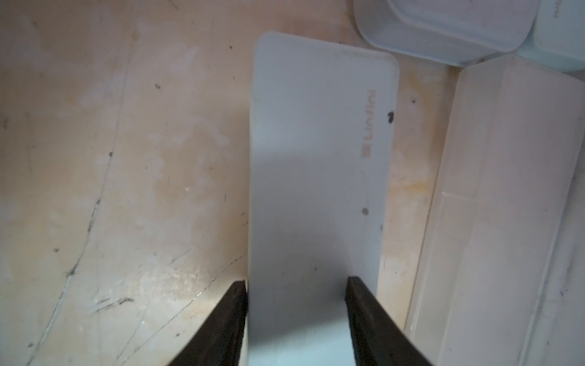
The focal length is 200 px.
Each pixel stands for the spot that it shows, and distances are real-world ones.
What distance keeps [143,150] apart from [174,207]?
1.08 inches

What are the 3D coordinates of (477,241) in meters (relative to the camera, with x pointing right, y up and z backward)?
(0.104, -0.033, -0.116)

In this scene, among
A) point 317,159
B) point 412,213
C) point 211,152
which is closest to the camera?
point 317,159

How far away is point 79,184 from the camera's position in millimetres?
89

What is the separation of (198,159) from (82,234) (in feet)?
0.193

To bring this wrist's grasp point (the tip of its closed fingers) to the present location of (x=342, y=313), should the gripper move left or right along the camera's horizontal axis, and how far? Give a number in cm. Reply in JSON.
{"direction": "right", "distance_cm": 1.9}

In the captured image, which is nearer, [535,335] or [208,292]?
[208,292]

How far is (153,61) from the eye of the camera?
0.091m

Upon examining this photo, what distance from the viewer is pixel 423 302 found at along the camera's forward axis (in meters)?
0.129

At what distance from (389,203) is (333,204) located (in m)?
0.060

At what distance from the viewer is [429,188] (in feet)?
0.428

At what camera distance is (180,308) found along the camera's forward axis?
10.5 cm

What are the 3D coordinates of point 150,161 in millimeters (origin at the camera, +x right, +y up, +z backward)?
(-66, 8, -95)

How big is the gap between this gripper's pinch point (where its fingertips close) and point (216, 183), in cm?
6.3

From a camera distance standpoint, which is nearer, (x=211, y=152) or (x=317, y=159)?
(x=317, y=159)

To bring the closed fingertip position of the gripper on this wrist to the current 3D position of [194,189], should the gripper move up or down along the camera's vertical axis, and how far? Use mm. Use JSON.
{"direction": "up", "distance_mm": 46}

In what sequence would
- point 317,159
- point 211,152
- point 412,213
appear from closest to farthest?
point 317,159 < point 211,152 < point 412,213

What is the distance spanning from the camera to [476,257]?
0.117m

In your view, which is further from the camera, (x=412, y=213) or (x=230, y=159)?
(x=412, y=213)

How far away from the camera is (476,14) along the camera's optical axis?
9.4cm

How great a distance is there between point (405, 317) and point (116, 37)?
0.212 meters

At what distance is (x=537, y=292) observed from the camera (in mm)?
130

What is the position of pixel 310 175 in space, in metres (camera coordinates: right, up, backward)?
(0.006, 0.002, -0.079)

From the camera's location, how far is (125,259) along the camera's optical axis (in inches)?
3.82

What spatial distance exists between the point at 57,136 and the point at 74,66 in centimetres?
2.8

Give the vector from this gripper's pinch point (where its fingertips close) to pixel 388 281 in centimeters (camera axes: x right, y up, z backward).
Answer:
(6.0, -1.0, -3.6)
